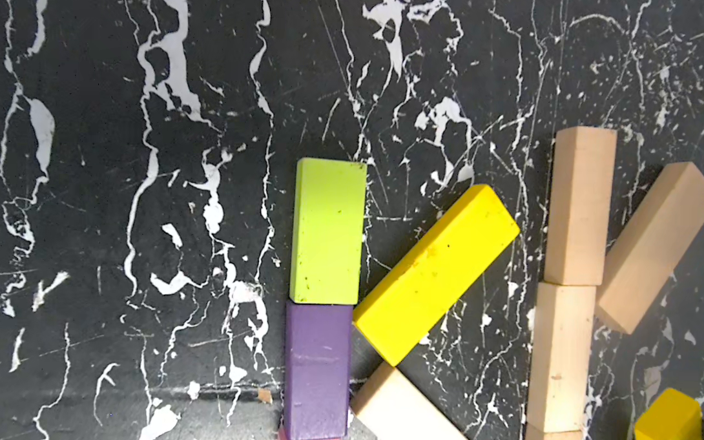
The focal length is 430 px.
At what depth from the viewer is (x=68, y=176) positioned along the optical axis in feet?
0.578

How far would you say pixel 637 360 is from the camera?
26.9cm

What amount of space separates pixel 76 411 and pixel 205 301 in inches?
2.85

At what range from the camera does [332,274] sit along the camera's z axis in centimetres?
19.5

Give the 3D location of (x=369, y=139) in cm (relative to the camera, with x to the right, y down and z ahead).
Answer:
(0.7, -3.5, 21.6)

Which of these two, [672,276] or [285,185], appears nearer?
[285,185]

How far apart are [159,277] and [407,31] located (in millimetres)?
159

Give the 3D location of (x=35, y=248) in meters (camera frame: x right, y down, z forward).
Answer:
(-0.134, 0.011, 0.172)

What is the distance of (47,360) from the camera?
17.2cm

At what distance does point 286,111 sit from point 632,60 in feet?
0.637

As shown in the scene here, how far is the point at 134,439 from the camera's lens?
18.2cm

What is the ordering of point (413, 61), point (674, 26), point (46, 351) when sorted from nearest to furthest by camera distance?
point (46, 351) < point (413, 61) < point (674, 26)

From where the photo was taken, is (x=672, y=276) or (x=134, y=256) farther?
(x=672, y=276)

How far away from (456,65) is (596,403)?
19.9 cm

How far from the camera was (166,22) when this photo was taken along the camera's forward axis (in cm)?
18.9

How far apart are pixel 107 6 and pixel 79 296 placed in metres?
0.114

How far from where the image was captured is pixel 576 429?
0.239 meters

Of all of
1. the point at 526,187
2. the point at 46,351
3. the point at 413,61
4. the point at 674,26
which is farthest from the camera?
the point at 674,26

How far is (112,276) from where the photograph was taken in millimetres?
181

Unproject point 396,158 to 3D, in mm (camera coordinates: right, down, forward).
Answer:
(20, -27, 221)

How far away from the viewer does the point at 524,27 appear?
241mm

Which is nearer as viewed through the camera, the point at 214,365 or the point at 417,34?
the point at 214,365

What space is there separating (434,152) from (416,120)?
18 millimetres
